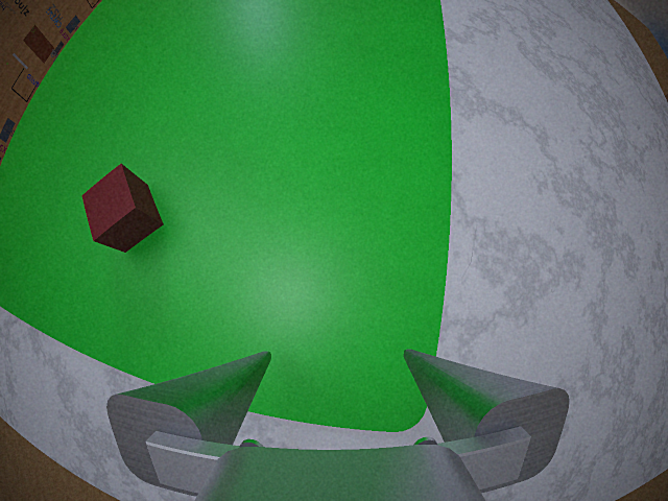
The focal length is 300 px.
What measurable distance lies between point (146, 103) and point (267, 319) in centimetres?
17.6

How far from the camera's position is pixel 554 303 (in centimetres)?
15.8

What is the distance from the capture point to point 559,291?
0.16 metres

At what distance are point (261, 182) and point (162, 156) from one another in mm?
71

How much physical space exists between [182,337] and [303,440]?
85 millimetres

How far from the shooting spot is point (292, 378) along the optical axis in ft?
0.47

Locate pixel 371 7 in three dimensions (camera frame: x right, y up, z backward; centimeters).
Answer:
(3.2, 20.6, -19.9)

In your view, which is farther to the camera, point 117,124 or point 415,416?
point 117,124

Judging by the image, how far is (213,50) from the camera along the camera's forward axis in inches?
7.23

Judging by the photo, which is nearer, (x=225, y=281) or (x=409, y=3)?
(x=225, y=281)

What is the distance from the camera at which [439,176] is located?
0.17m

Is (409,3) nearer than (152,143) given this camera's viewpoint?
No

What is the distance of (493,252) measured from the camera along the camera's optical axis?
162mm

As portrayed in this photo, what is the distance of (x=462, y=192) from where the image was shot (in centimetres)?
16.9

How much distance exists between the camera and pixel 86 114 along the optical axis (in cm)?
17.1

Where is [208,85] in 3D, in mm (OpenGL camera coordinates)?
(-87, 114, -176)

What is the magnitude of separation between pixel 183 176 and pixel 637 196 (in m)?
0.38

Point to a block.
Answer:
(121, 210)
